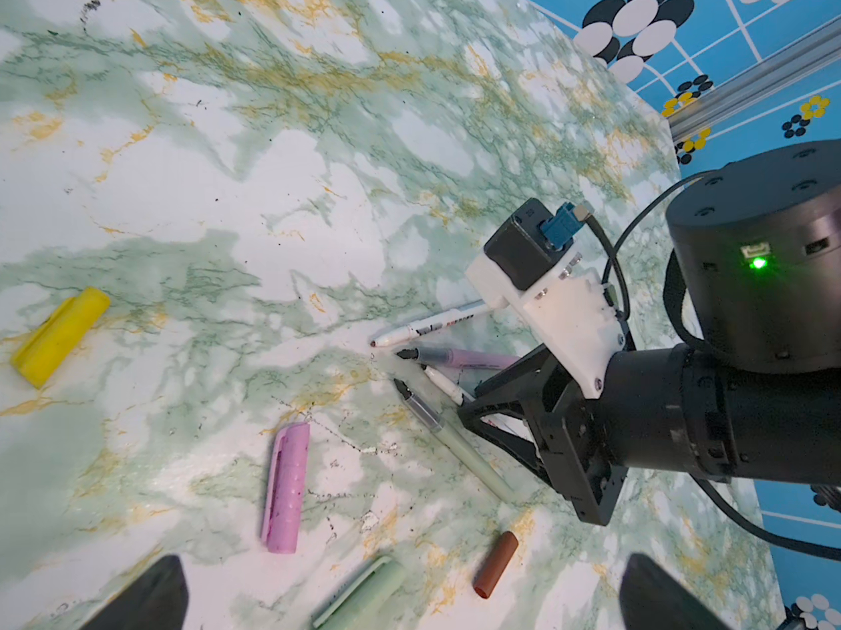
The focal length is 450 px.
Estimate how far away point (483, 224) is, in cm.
37.6
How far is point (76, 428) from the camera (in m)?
0.18
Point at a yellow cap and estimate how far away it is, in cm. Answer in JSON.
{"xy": [61, 336], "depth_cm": 17.8}
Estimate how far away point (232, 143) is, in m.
0.25
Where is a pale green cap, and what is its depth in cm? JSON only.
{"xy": [357, 608], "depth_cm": 22.6}
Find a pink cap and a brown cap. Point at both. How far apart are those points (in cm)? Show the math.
Pink cap: pixel (285, 486), depth ~ 21.8 cm
Brown cap: pixel (495, 563), depth ~ 29.0 cm
Difference across the image ~ 13.8 cm
Depth difference = 29.0 - 21.8 = 7.2 cm
Total distance = sqrt(difference across the image**2 + depth difference**2) = sqrt(13.8**2 + 7.2**2) = 15.6 cm
